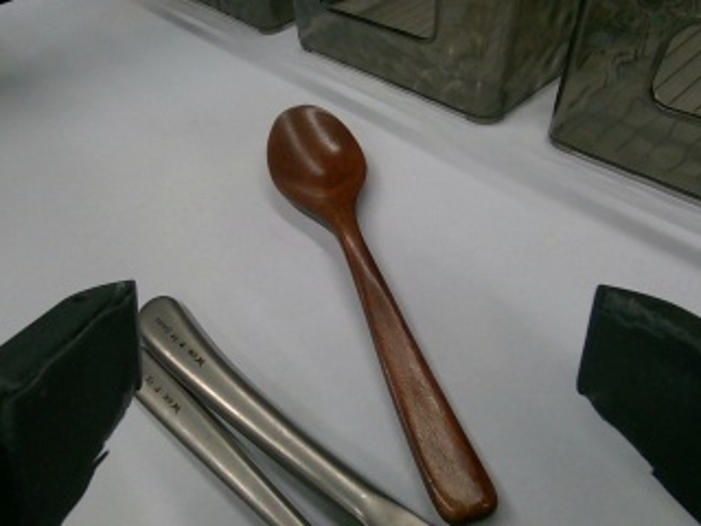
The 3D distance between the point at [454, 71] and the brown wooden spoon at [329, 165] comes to 8.0 centimetres.
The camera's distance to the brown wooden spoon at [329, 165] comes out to 19.4 centimetres.
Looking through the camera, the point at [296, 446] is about 13.3 centimetres away.
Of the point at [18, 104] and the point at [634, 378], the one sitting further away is the point at [18, 104].
